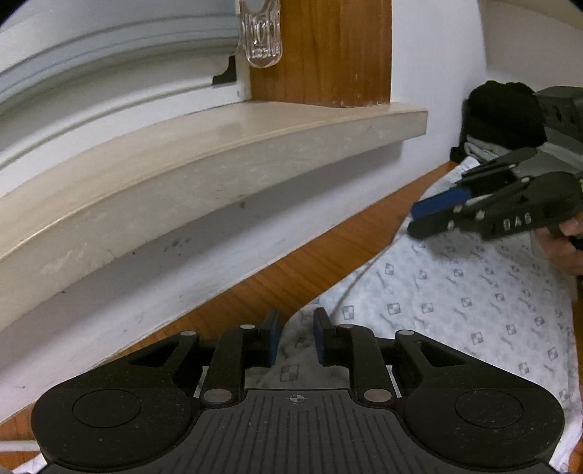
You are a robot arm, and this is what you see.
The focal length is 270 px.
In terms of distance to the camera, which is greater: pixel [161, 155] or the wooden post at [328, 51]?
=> the wooden post at [328, 51]
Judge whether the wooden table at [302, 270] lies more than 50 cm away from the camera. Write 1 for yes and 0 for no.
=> 0
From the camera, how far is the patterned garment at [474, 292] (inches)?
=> 7.0 in
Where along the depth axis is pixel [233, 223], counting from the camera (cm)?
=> 17.2 cm
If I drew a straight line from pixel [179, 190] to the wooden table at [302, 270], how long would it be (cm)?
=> 12.5 cm
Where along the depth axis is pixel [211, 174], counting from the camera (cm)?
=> 10.4 cm
